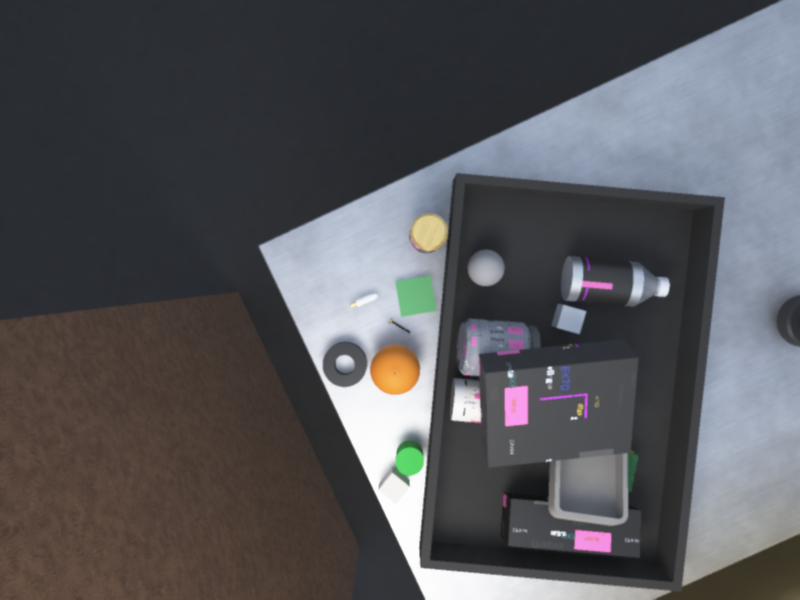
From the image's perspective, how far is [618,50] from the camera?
184.3 centimetres

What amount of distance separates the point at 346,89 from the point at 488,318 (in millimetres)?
1053

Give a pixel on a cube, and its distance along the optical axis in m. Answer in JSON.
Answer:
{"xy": [568, 318], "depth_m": 1.016}

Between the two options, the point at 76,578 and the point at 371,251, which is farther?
the point at 371,251

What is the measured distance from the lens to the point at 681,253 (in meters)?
1.048

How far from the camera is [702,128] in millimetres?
1043

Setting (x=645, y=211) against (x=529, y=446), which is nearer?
(x=529, y=446)

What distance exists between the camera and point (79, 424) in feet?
2.701

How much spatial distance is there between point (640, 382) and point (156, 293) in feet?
4.484

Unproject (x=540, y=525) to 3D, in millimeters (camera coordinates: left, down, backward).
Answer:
(-213, 341, -992)

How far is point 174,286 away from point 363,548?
93.3 cm

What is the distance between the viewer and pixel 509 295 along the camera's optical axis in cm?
105.2

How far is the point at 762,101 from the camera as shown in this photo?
1041mm

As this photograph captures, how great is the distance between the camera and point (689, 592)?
1.138 meters

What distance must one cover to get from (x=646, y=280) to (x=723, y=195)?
0.688ft

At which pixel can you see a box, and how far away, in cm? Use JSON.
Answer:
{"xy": [565, 534], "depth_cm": 99.0}

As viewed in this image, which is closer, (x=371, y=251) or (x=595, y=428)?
(x=595, y=428)

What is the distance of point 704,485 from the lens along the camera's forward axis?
1.067 meters

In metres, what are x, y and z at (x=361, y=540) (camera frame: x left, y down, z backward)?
(0.112, 0.698, -1.904)
